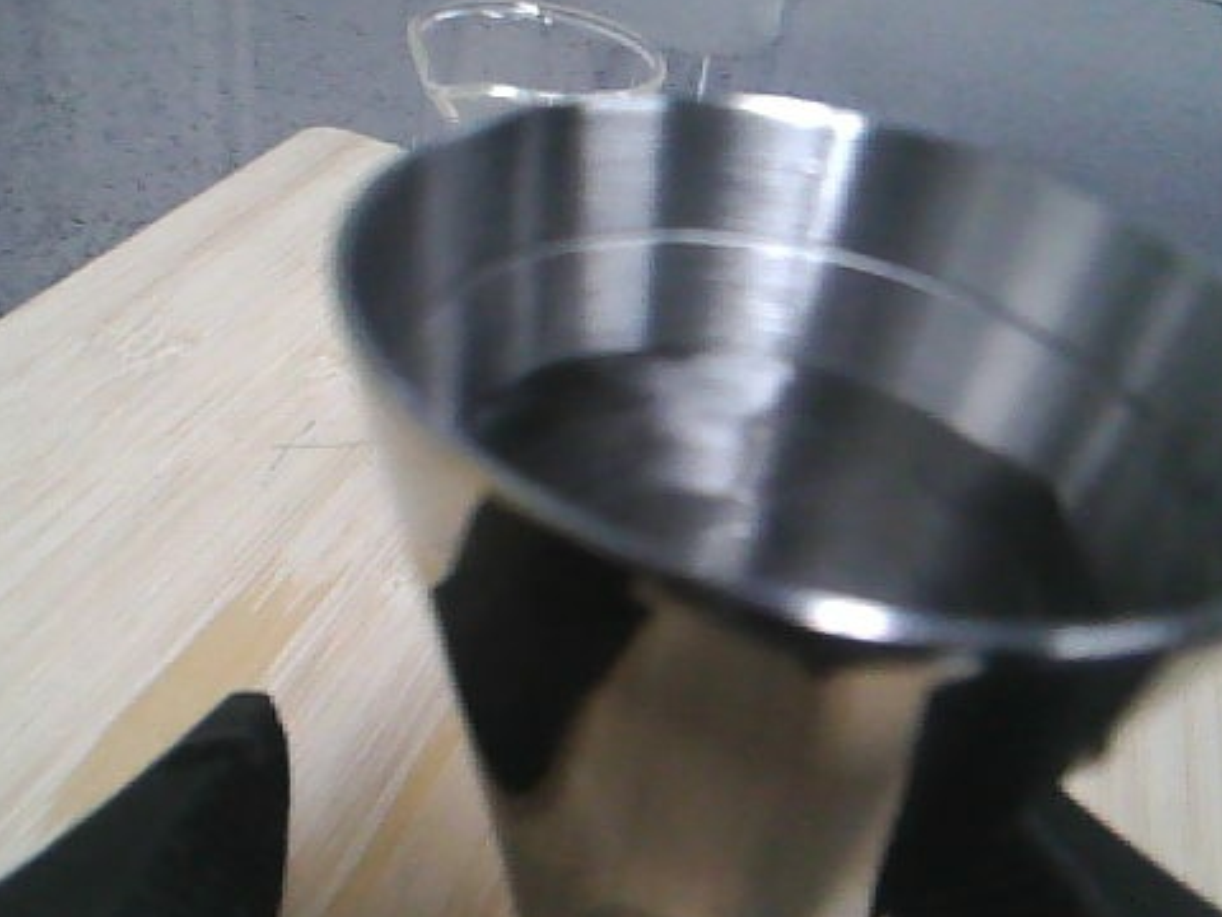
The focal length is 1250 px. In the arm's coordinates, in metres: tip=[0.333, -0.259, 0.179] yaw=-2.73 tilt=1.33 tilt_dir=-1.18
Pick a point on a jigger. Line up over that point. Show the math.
Jigger: pixel (831, 464)
Spot straight below the gripper: (597, 785)
Error right in the image ≈ 0.015 m
Error up in the image ≈ 0.007 m
Image right, in the arm's axes = (cos(yaw), sin(yaw)) = (cos(-2.73), sin(-2.73)) = (-0.916, -0.400)
Image up, in the arm's axes = (-sin(yaw), cos(yaw)) = (0.400, -0.916)
Move = error right × image right + error up × image up = 0.015 × (-0.916, -0.400) + 0.007 × (0.400, -0.916) = (-0.011, -0.012) m
New position = tip + move = (0.333, -0.259) + (-0.011, -0.012) = (0.322, -0.271) m
Length of the move = √((-0.011)² + (-0.012)²) = 0.016 m
Lined up before the move (within 0.02 m)? 0.016 < 0.02, so yes
